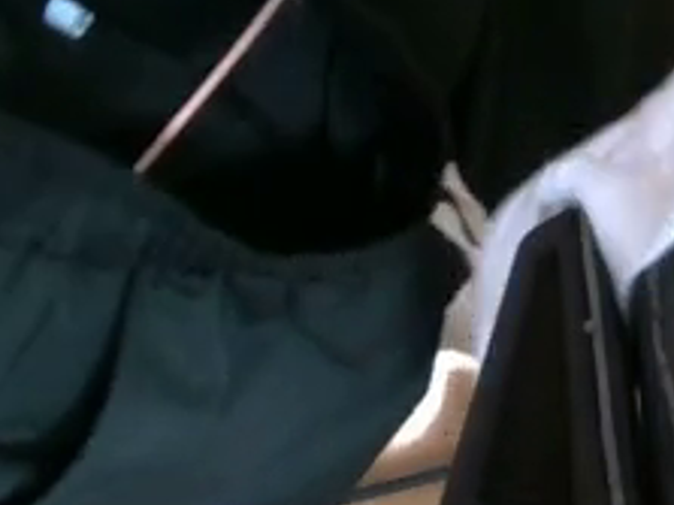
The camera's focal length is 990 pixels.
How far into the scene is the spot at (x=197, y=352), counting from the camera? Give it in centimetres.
roughly 40.1 centimetres
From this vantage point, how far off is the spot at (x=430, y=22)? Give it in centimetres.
roughly 42.7 centimetres
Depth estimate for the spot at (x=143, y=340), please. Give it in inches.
roughly 15.2 inches
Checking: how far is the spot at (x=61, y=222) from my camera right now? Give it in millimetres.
roughly 356 millimetres
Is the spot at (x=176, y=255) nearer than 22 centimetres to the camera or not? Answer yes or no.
no
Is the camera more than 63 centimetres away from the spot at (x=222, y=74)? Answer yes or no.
no
